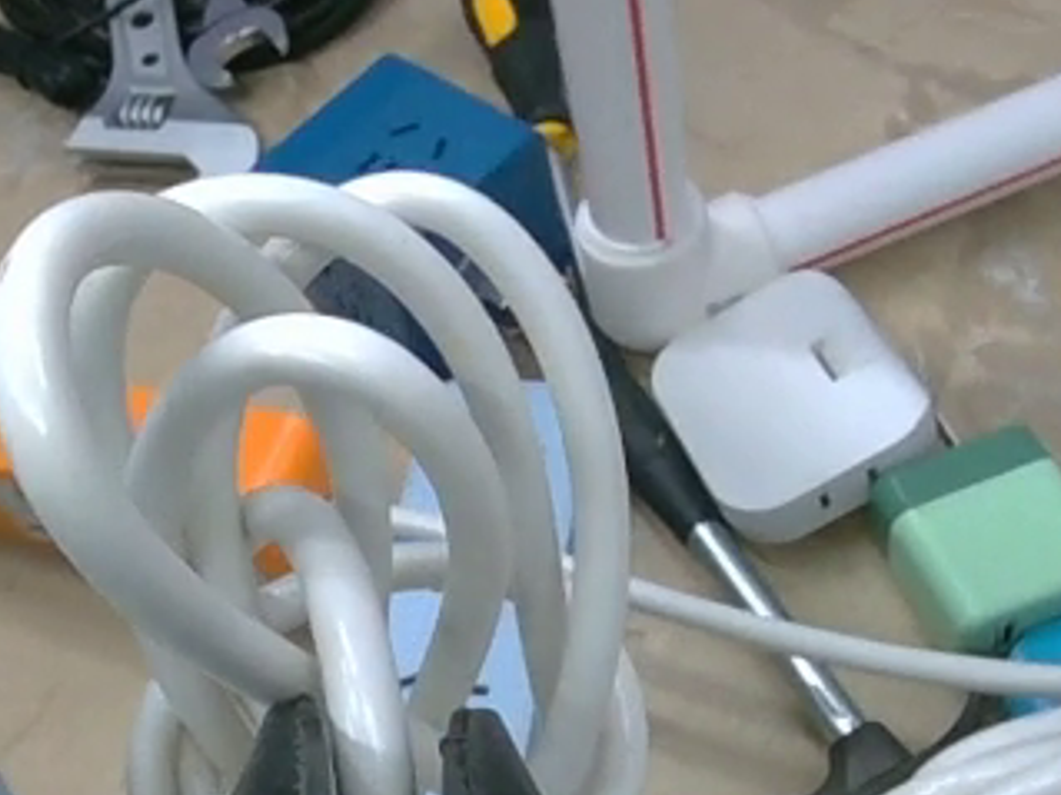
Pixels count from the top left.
Operator: How wide should I open the fingers to get around the white plug seen at x=793, y=397?
A. 9.7 centimeters
B. 5.5 centimeters
Robot: B
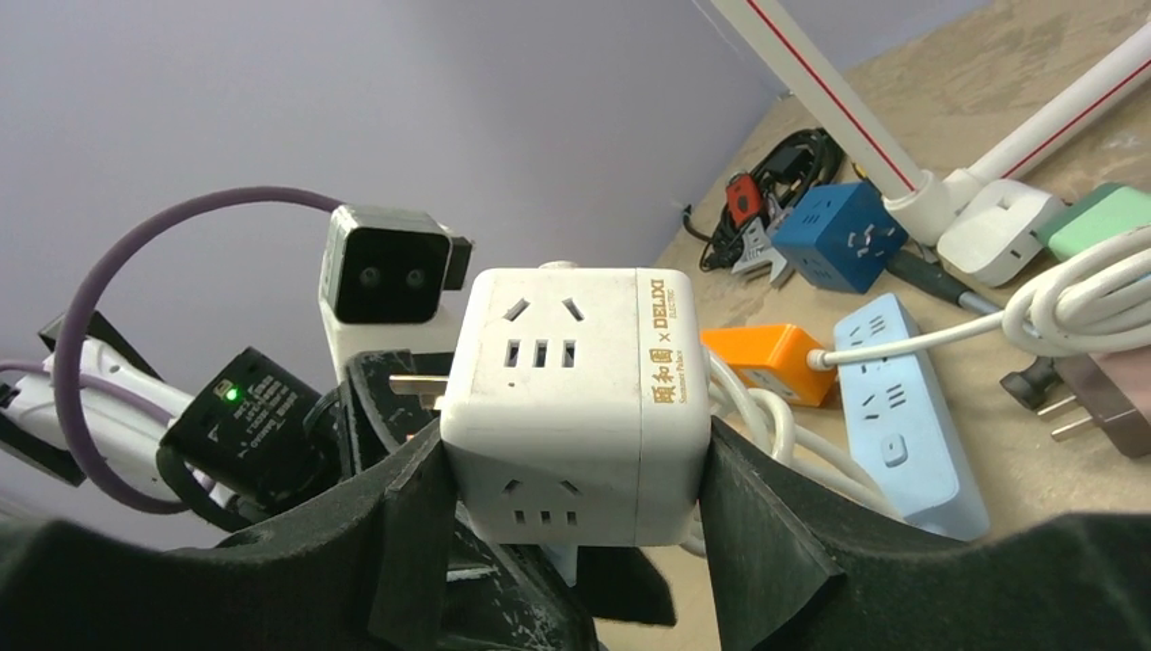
Operator: How wide should I open the fingers to get around the white socket block seen at x=573, y=410?
A. 1.3 centimeters
B. 3.5 centimeters
C. 5.6 centimeters
D. 2.2 centimeters
Robot: C
